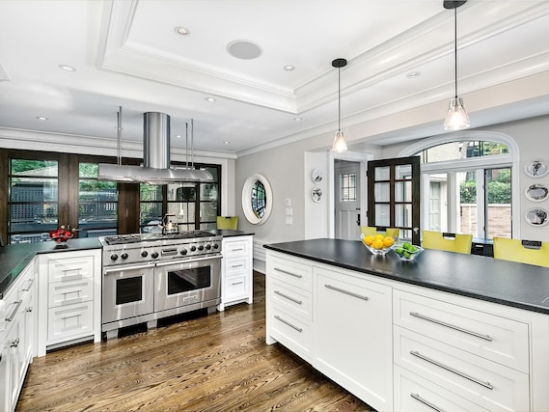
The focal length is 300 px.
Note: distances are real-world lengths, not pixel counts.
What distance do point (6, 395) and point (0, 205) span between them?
3970 millimetres

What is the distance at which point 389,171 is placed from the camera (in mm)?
4742

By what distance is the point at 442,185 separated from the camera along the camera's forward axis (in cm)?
503

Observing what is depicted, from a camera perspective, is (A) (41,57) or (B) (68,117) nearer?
(A) (41,57)

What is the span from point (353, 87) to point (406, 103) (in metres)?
0.69

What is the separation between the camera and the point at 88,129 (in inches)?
178

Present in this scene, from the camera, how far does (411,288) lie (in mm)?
1628

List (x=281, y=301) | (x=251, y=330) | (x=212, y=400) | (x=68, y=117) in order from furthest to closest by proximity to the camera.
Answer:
(x=68, y=117), (x=251, y=330), (x=281, y=301), (x=212, y=400)

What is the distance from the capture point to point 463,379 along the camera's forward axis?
1416 mm

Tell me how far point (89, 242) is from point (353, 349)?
2.80 meters

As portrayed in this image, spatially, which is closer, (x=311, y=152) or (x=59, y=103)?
(x=59, y=103)

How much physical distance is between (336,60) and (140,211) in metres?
4.40

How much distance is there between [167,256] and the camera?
340 centimetres

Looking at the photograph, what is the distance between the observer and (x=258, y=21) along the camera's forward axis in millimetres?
2087

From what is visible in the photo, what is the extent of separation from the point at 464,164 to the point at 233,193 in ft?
14.3

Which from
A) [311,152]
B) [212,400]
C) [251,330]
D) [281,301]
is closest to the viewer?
[212,400]

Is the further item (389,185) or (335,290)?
(389,185)

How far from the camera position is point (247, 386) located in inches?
87.3

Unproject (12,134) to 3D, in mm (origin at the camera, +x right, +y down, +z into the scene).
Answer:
(-3774, -1030, 4538)

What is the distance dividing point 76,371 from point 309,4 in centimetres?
319

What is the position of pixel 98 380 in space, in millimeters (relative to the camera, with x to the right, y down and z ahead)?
(-1315, 1313, 2341)

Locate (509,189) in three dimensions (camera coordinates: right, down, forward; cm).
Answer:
(331, -23, 415)

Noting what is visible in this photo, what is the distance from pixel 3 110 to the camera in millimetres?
3611
